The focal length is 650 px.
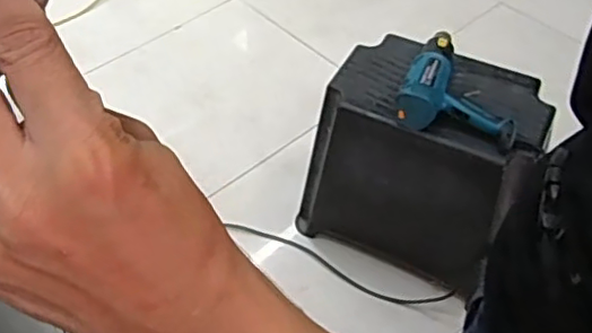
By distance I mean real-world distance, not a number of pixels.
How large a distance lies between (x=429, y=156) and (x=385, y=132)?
0.09 metres

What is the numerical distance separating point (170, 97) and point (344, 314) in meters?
0.78

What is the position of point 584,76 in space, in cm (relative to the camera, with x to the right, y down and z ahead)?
(16.0, -5.1, 37.1)

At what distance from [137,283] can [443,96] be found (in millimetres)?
983

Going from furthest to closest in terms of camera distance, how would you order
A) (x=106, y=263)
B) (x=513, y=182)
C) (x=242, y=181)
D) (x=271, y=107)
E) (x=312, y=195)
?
(x=271, y=107) → (x=242, y=181) → (x=312, y=195) → (x=513, y=182) → (x=106, y=263)

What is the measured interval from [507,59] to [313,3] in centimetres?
62.5

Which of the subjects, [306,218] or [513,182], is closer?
[513,182]

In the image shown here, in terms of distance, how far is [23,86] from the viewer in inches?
6.71

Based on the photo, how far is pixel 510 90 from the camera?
48.03 inches

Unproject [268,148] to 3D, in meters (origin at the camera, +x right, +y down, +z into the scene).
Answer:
(-0.072, -0.048, 1.655)

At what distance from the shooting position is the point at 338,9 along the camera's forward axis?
2061 mm

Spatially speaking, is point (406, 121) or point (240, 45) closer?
point (406, 121)

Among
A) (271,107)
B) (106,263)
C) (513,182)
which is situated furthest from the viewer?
(271,107)

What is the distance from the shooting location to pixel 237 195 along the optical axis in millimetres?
1543

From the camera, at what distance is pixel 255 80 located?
1.85 m

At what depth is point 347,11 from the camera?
2.05 metres

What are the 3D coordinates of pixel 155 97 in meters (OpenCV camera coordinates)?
(-0.394, -0.193, 1.771)

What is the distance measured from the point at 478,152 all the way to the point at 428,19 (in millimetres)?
974

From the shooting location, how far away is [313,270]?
4.766 feet

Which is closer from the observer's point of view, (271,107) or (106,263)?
(106,263)

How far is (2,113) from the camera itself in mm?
171

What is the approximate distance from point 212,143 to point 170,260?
4.911 feet

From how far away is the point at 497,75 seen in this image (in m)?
1.25
